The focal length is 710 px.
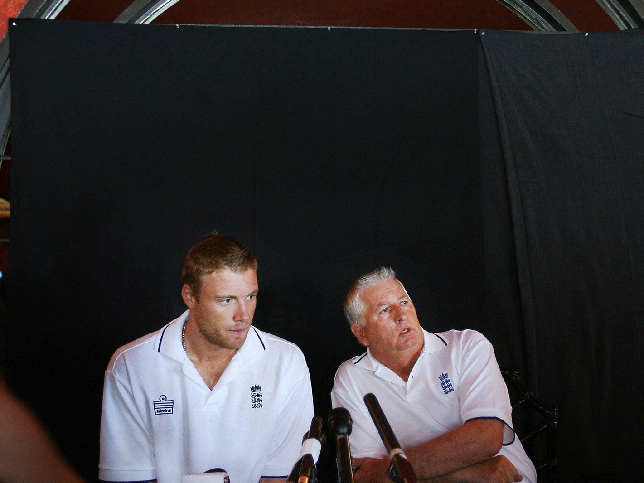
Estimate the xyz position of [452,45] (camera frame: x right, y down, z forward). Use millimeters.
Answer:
(583, -871, 3127)

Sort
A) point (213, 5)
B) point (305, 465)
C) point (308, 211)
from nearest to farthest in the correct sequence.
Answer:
point (305, 465)
point (308, 211)
point (213, 5)

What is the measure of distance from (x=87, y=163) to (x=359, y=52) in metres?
1.26

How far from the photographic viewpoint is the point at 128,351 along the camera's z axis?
255 cm

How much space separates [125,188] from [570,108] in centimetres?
198

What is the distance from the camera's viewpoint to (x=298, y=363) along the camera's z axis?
2.64 metres

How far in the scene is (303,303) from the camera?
2.99 metres

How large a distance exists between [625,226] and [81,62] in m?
2.46

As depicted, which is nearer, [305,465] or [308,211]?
[305,465]

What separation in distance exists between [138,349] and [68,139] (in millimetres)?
972

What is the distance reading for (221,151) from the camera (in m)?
3.01

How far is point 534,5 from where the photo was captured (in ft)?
10.8

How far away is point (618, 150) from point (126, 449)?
2396 mm

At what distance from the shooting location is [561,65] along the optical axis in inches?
125

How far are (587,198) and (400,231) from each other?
2.78 ft

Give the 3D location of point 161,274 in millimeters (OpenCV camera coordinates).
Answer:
(-663, 137, 2935)

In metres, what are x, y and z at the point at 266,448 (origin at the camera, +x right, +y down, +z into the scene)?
(-0.19, 0.72, 2.52)

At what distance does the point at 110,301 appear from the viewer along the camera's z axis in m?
2.90

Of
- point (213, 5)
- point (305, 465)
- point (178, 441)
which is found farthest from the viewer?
point (213, 5)

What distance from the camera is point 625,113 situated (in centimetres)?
320

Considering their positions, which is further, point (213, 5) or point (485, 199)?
point (213, 5)

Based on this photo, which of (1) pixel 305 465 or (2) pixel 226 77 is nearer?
(1) pixel 305 465

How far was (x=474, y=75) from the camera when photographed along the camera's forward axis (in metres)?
3.13
